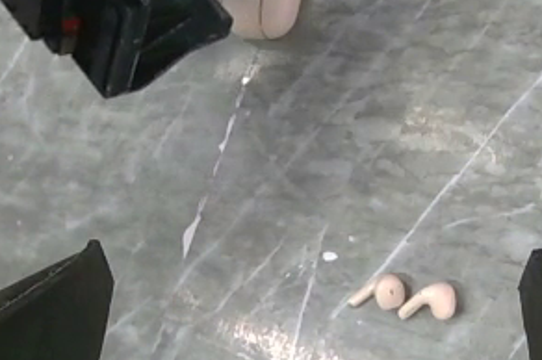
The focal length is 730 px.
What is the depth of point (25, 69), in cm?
48.5
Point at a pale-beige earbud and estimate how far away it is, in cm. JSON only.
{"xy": [438, 295], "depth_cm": 35.9}
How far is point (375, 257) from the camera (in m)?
0.384
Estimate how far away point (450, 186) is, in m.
0.376
